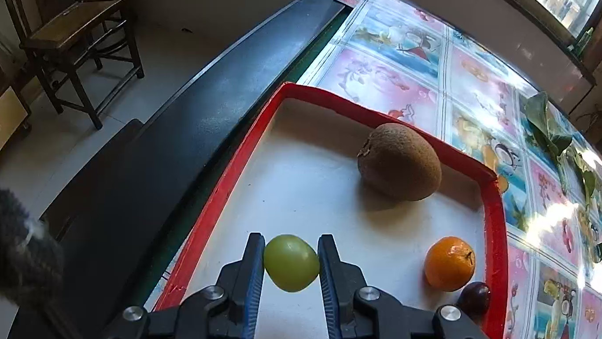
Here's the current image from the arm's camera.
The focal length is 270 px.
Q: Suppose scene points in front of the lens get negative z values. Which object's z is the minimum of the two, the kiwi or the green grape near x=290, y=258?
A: the kiwi
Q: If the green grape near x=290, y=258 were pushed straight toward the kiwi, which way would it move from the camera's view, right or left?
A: right
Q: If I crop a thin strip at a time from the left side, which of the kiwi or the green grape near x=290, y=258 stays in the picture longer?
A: the kiwi
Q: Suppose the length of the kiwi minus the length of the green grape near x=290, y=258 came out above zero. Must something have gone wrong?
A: no
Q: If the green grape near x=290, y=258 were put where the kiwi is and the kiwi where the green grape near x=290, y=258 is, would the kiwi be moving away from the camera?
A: no
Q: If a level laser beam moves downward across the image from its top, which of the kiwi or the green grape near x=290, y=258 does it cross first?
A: the kiwi
